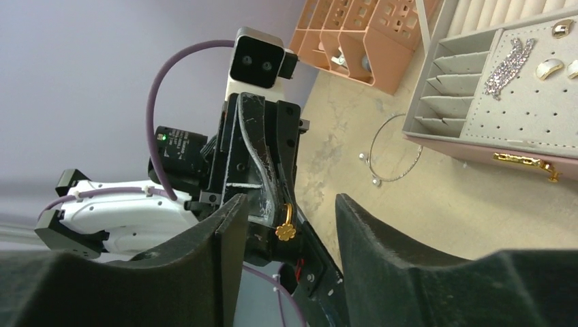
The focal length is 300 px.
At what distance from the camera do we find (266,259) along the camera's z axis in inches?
20.60

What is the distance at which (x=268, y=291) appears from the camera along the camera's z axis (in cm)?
66.6

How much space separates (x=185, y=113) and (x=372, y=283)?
2.300 ft

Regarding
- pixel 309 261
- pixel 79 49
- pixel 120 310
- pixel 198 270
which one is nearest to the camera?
pixel 120 310

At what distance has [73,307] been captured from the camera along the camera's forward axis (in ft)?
0.117

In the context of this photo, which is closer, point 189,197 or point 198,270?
point 198,270

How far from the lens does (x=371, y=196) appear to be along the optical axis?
1.474 feet

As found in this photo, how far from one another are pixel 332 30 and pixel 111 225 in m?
0.456

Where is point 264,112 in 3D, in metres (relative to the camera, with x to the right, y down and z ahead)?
(-0.024, -0.045, 0.239)

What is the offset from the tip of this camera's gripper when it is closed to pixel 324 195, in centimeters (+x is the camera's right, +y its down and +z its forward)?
(5.8, 3.6, 42.2)

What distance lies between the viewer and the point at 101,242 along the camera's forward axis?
17.34 inches

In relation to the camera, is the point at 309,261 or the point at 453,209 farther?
the point at 309,261

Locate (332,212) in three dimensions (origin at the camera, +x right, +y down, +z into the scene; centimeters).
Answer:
(6.8, 8.0, 53.2)

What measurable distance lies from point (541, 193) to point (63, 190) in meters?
0.553

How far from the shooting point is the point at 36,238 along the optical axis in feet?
2.299

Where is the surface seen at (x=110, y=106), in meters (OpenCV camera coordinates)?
(-0.408, -0.137, 0.649)

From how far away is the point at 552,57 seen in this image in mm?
203

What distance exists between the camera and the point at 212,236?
0.089 meters

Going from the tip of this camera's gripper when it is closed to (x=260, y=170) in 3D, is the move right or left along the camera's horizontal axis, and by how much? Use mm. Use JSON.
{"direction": "left", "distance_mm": 21}

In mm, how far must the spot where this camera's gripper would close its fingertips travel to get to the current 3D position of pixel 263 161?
62

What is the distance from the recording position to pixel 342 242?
121 mm

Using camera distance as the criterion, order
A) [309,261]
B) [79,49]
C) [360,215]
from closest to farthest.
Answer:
[360,215], [309,261], [79,49]

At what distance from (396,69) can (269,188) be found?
1.136 feet

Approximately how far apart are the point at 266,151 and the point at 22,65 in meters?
0.662

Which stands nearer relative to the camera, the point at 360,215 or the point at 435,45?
the point at 360,215

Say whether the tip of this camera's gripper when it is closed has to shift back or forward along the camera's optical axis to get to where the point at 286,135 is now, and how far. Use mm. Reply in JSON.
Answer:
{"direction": "forward", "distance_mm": 89}

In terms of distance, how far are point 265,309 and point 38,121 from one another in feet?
2.084
